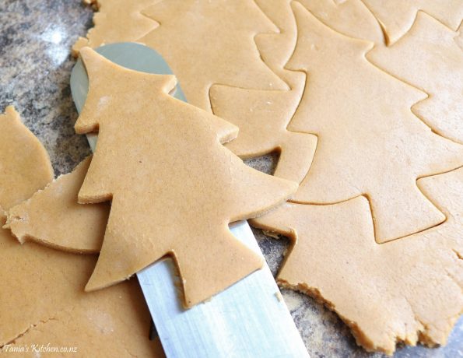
The estimated width of the cut-out christmas tree cookie at (166,183) is 74 millimetres.
The z-distance from the camera to the cut-out christmas tree cookie at (166,183) is 222 millimetres.
